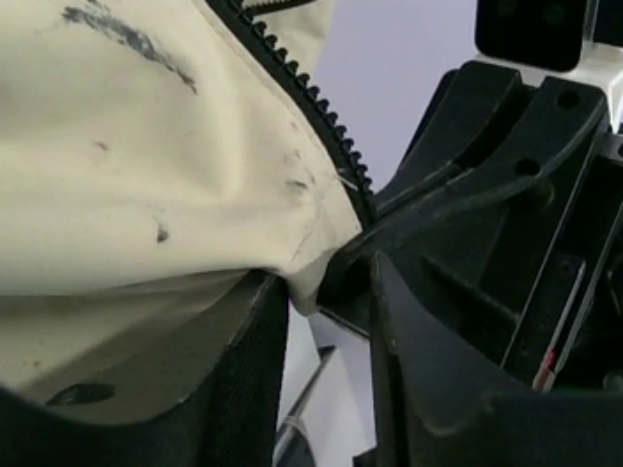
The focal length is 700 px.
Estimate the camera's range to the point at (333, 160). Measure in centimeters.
14.9 centimeters.

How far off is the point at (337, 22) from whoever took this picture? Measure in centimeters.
74.4 centimeters.

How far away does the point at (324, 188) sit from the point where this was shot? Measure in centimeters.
14.7 centimeters.

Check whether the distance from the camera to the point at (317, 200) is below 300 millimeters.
Yes.

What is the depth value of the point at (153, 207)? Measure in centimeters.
12.1 centimeters.

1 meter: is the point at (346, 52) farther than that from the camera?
No.

